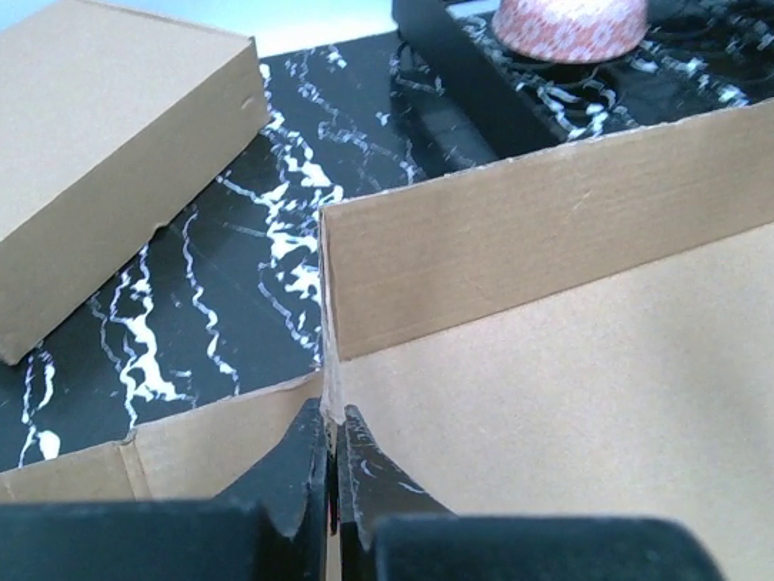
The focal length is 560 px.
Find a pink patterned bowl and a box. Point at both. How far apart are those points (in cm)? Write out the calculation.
Pink patterned bowl: at (567, 32), depth ≈ 40.0 cm
Box: at (42, 153), depth ≈ 30.8 cm
Gap in the image plane ≈ 35.2 cm
Depth gap = 40.0 − 30.8 = 9.2 cm
Total distance = √(gap in the image plane² + depth gap²) = √(35.2² + 9.2²) = 36.4 cm
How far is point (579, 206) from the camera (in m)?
0.16
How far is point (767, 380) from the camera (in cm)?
19.3
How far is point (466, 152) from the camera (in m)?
0.39
